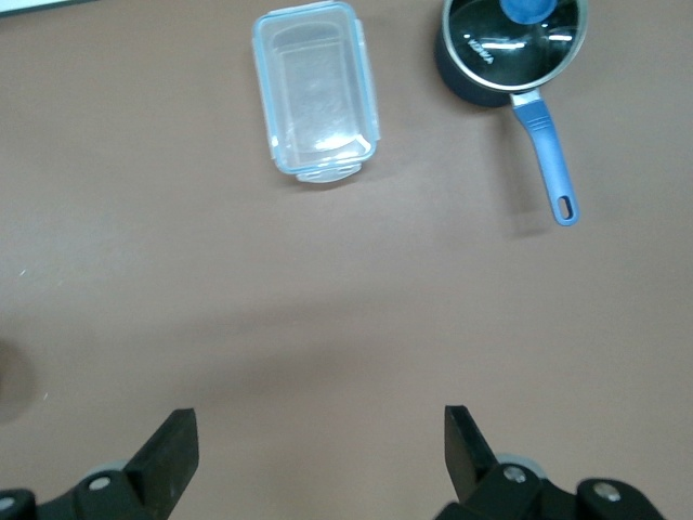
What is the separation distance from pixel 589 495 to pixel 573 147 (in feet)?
1.965

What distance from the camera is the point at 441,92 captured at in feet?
1.937

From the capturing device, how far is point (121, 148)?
0.611 m

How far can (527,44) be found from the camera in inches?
19.82

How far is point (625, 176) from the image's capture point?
0.589 meters

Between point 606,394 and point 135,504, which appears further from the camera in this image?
point 606,394

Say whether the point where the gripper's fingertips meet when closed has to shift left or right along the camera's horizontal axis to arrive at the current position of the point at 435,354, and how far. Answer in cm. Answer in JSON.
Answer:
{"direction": "right", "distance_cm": 13.8}

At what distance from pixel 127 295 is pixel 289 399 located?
29.0 cm

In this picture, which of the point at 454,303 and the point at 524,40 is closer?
the point at 524,40

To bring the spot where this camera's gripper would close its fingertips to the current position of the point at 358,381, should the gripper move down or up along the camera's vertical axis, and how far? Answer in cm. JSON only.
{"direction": "down", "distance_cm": 11.9}

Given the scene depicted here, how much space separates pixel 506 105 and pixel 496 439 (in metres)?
0.487

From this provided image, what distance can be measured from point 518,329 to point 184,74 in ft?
2.001

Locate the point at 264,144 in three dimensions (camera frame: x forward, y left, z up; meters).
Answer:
(0.604, 0.122, 0.169)

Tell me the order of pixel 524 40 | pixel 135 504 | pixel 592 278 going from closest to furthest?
pixel 135 504 → pixel 524 40 → pixel 592 278

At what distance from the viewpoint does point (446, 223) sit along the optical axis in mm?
604

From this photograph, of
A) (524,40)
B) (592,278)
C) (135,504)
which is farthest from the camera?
(592,278)

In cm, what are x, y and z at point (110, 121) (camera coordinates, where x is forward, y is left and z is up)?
(60.8, 34.9, 20.5)

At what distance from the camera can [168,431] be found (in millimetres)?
130

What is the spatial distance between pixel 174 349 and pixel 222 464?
0.192 meters

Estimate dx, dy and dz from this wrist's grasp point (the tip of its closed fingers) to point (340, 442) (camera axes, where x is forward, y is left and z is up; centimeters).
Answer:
(46.7, 0.2, -21.4)

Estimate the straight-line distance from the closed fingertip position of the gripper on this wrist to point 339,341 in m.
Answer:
0.461

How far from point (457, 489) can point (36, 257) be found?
0.714m

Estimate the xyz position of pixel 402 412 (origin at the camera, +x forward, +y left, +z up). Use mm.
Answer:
(625, -79, -225)

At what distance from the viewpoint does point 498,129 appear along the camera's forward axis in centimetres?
59.1

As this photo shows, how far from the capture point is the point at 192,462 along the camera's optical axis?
0.146m

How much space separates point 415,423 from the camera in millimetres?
626

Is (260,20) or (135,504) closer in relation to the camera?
(135,504)
